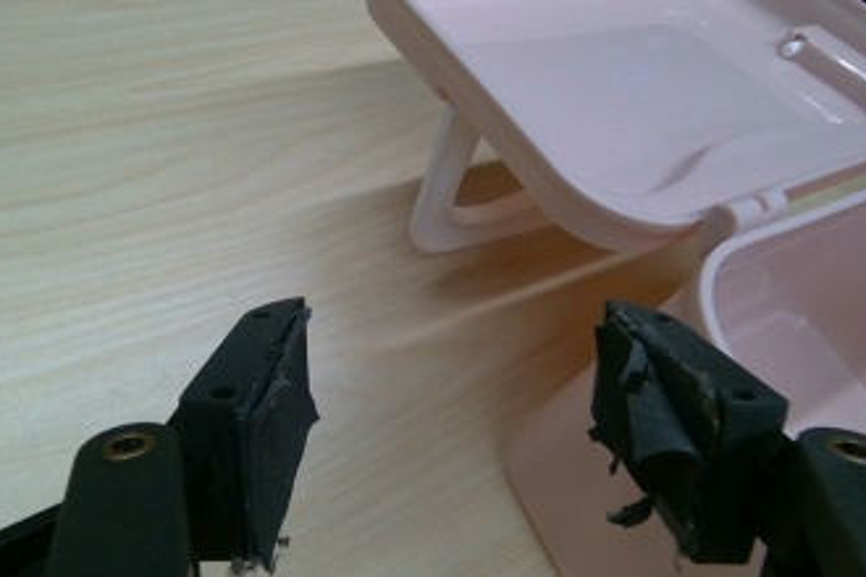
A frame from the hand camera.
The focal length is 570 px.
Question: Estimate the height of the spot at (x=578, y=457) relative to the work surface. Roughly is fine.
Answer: 0.05 metres.

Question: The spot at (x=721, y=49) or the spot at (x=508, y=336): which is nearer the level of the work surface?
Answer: The spot at (x=508, y=336).

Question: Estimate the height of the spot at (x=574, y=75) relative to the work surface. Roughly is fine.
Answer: 0.08 metres.

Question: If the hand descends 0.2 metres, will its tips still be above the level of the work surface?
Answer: Nope.

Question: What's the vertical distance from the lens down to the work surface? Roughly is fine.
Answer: 0.21 metres.

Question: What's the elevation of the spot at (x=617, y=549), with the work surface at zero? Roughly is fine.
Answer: 0.04 metres.

